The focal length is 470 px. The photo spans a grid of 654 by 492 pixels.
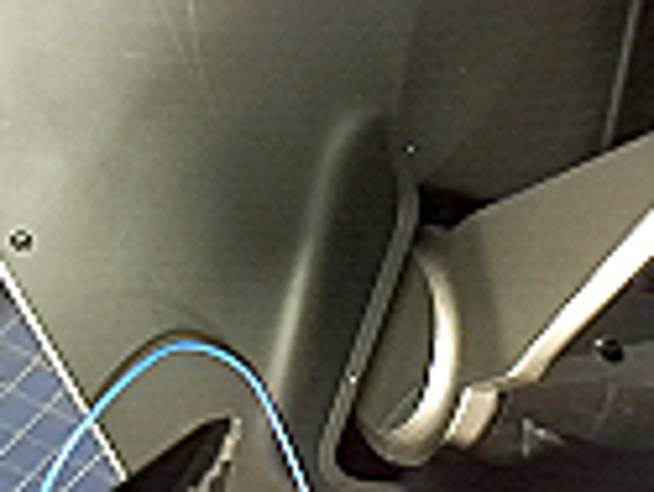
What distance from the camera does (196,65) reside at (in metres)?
0.227

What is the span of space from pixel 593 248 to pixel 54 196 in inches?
9.06

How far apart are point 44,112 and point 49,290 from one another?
0.280 feet

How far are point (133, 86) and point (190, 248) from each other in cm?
8.4

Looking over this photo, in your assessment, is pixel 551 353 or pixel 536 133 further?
pixel 536 133

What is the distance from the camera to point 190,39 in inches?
8.79

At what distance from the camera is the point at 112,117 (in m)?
0.217

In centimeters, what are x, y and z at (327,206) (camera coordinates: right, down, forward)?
(-0.1, -2.1, 25.8)

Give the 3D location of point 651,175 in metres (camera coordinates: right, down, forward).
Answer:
(0.109, -0.024, 0.168)

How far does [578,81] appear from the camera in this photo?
346 millimetres

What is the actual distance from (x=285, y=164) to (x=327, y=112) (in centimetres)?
3.6

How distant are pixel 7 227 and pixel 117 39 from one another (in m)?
0.102

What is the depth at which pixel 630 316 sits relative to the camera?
6.81 inches

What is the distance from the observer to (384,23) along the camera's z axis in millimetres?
257

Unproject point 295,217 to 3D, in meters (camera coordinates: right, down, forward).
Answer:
(-0.018, -0.016, 0.259)

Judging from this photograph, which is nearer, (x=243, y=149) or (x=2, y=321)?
(x=243, y=149)

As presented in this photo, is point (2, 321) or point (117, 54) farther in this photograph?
point (2, 321)

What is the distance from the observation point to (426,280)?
230 millimetres

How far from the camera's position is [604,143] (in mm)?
358

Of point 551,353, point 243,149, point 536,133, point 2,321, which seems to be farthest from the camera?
point 2,321

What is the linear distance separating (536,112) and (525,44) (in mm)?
45

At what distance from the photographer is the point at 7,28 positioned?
0.635 feet

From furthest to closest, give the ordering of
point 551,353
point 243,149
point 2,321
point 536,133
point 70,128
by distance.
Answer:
point 2,321
point 536,133
point 243,149
point 70,128
point 551,353
